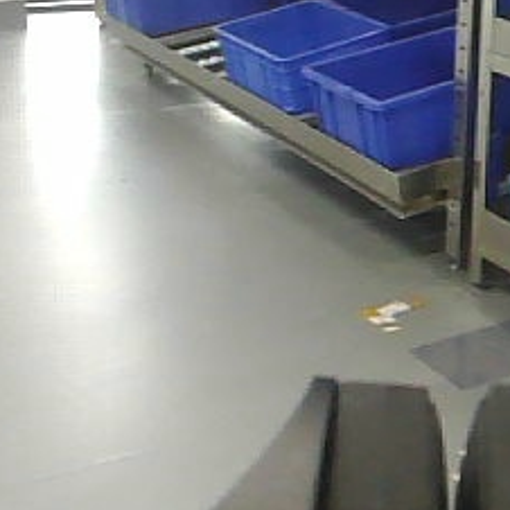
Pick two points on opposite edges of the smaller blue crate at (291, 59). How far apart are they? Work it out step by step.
True span: about 40.7 cm
Edges: (231, 77), (385, 33)
Span in the image = sqrt((385 - 231)^2 + (77 - 33)^2) = 160 px
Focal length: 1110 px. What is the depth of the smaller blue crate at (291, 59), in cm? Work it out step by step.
Depth = focal length * true span / span in the image = 1110 * 40.7 / 160 = 282.4 cm
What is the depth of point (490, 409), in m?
0.108
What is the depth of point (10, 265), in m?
2.265
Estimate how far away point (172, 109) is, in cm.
326.9
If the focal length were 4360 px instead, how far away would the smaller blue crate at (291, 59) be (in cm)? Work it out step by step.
Depth = focal length * true span / span in the image = 4360 * 40.7 / 160 = 1109.1 cm
